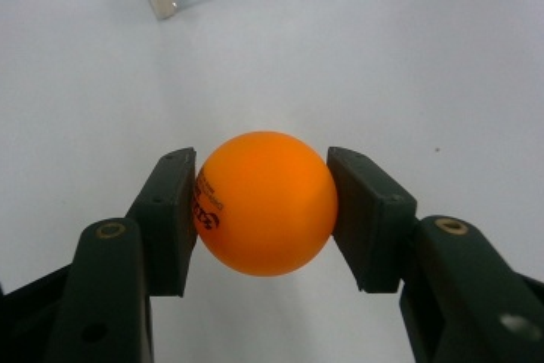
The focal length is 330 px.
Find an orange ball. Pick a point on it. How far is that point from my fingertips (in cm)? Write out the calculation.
Where the fingertips would meet: pixel (264, 200), depth ≈ 11.2 cm
Orange ball: pixel (263, 203), depth ≈ 8.6 cm
Ahead = object depth − fingertip depth = 8.6 − 11.2 = -2.6 cm
Right of the fingertips ≈ -0.2 cm
Down from the fingertips ≈ -0.1 cm
Distance = √(ahead² + right² + down²) = √((-2.6)² + (-0.2)² + (-0.1)²) = 2.6 cm
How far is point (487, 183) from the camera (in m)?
0.18
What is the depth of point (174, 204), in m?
0.08
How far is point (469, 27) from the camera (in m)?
0.19
